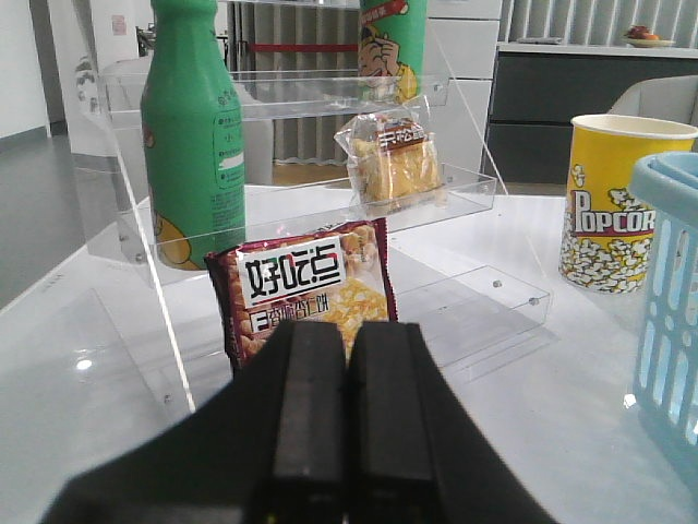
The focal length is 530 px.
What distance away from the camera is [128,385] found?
41.8 centimetres

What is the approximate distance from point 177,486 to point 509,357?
445 mm

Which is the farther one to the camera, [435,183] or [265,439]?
[435,183]

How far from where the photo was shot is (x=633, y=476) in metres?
0.348

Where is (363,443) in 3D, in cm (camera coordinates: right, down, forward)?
(0.2, 2.9, 7.5)

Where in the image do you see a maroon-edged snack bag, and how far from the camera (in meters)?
(307,288), 0.371 meters

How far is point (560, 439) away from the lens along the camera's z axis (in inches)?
14.89

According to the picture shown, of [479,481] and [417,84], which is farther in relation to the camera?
[417,84]

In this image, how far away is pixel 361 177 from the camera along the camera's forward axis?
484 millimetres

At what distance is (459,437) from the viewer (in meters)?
0.079

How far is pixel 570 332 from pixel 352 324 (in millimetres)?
242

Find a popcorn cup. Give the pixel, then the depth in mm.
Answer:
(616,201), 544 mm

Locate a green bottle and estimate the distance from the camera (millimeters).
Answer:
[194, 131], 344 millimeters

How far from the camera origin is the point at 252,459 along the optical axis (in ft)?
0.229

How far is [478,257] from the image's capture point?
68.0 cm

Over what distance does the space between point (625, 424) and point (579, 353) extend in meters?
0.093

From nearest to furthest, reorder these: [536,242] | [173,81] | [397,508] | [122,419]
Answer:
[397,508]
[173,81]
[122,419]
[536,242]

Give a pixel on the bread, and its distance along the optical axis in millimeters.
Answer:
[398, 164], 479 millimeters

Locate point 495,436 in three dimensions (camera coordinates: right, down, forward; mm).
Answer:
(102, 139, 378)

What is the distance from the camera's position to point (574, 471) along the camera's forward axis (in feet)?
1.153

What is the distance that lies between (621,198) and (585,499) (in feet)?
1.044
